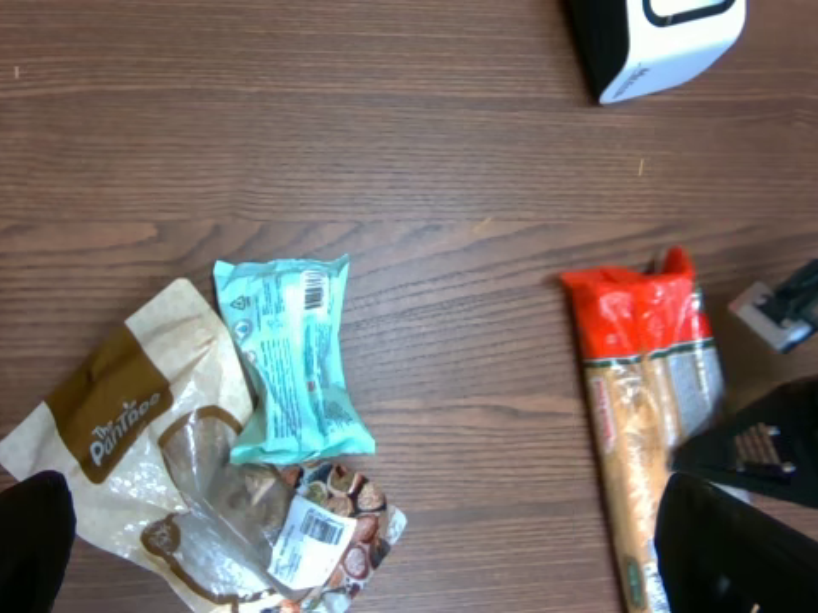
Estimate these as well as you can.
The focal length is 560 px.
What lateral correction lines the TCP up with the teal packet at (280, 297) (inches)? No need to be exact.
left by 2 in

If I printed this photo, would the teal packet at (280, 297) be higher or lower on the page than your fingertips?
higher

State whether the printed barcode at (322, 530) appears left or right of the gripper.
left

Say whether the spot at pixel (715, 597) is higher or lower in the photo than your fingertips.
lower

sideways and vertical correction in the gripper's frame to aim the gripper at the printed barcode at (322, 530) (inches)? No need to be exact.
left by 1 in / down by 7 in

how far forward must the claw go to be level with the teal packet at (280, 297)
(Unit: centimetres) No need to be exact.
23 cm

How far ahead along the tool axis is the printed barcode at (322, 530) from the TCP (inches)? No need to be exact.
6 in

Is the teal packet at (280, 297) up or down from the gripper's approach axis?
down

